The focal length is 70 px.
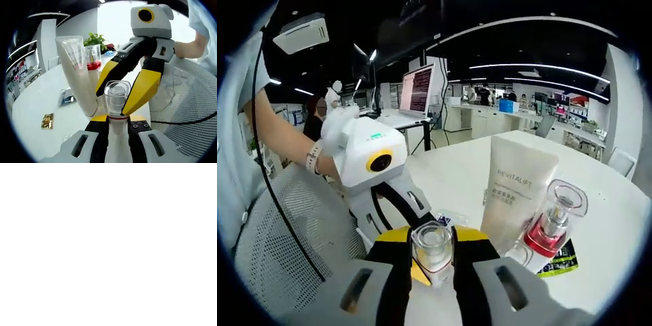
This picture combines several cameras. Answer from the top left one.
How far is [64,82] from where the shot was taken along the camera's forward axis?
1.110ft

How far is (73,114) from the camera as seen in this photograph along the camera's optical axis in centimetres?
17.1

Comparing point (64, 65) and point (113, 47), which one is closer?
point (64, 65)

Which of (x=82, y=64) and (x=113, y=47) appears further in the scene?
(x=113, y=47)

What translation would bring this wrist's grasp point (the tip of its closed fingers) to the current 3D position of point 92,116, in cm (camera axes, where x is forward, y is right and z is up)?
(1.4, -4.8, -2.0)

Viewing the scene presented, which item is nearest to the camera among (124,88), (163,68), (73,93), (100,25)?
(163,68)

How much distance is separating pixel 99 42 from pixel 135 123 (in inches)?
39.72

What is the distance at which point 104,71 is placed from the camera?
0.090 meters

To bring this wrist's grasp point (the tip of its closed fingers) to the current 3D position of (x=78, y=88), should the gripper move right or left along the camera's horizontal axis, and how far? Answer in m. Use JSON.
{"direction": "left", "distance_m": 0.054}

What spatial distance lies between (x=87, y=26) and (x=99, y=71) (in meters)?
2.651

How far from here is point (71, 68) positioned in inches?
3.18

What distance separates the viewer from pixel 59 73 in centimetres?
48.2

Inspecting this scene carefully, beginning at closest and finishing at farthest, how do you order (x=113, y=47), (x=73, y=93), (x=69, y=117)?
(x=73, y=93) → (x=69, y=117) → (x=113, y=47)

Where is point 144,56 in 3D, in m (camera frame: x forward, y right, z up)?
(0.121, 0.055, 0.050)

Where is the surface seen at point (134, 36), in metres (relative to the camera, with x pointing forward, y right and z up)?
(0.118, 0.038, 0.094)

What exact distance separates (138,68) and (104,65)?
26.0 centimetres

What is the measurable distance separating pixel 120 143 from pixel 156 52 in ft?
0.561

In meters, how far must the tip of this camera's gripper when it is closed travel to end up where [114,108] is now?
0.046

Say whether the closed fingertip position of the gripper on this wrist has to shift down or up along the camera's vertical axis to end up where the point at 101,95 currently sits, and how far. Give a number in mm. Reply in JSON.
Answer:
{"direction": "up", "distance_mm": 36}

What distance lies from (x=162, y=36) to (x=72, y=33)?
304.0cm

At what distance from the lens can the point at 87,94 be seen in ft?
0.378

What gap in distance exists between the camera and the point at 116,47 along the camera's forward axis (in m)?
1.517

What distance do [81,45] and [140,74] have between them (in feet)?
0.337

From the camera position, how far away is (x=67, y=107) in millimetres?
189

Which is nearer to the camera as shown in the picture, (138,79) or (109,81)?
(138,79)

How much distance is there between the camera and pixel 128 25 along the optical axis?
163.1 cm

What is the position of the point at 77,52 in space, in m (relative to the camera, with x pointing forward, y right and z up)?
(0.089, -0.057, 0.047)
